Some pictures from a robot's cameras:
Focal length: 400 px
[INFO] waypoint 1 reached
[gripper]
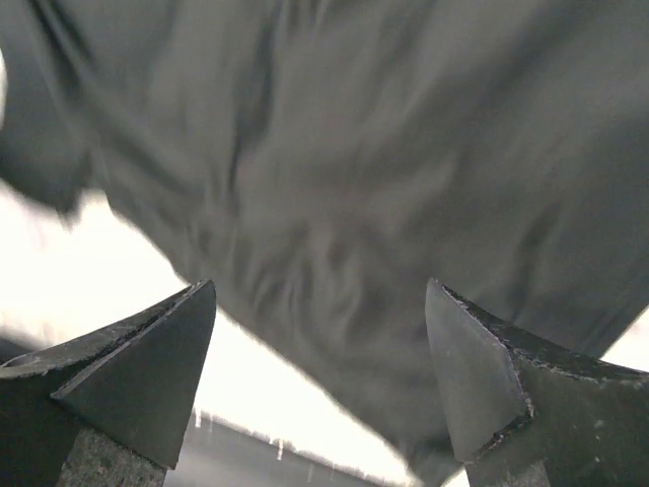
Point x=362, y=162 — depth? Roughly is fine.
10 inches
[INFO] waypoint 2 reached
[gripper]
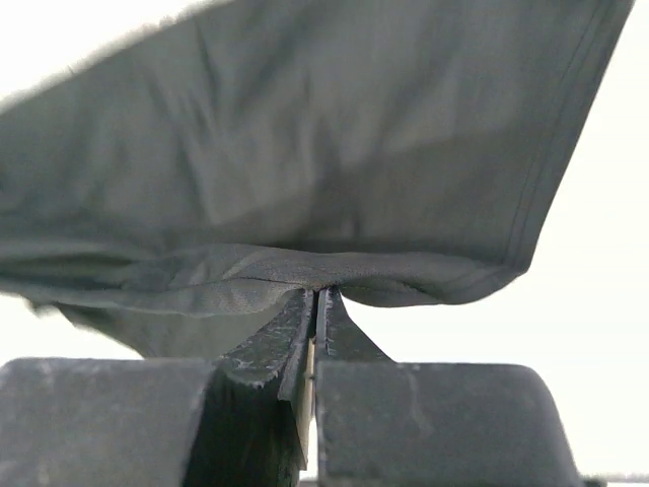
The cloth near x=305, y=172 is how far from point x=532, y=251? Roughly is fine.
6 inches
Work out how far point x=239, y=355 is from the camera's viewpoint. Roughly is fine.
3 inches
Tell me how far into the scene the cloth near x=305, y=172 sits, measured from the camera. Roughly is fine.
11 inches
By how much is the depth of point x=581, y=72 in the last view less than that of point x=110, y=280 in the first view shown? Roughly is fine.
4 inches
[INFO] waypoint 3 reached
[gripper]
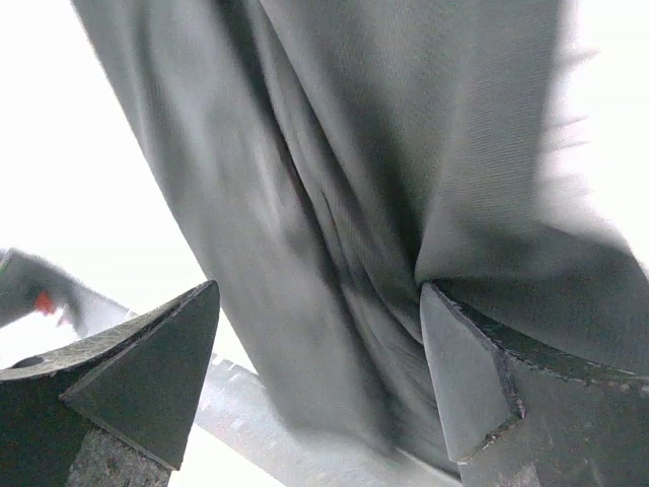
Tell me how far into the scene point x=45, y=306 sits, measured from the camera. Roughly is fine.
18 inches
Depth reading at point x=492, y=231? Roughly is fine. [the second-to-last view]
11 inches
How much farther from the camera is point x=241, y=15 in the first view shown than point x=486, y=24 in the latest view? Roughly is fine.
7 inches
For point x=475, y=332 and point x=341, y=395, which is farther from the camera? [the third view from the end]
point x=341, y=395
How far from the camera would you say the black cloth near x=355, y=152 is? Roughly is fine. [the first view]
10 inches
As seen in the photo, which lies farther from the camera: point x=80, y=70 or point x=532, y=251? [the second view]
point x=80, y=70
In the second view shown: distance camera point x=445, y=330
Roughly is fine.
11 inches
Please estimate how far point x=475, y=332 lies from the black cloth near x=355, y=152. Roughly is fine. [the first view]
7 inches
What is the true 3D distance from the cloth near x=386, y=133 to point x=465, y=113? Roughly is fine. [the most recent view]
1 inch
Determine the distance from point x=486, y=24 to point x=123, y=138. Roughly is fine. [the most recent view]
8 inches
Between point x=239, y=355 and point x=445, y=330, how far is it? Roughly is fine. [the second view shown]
9 inches
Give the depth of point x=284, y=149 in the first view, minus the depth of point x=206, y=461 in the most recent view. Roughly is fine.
-5 inches
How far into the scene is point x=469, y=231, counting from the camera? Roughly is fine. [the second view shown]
11 inches
